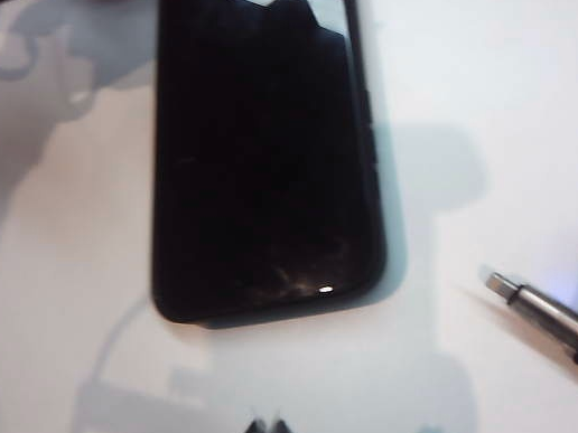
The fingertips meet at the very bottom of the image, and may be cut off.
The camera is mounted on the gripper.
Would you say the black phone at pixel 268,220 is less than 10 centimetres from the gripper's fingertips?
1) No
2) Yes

2

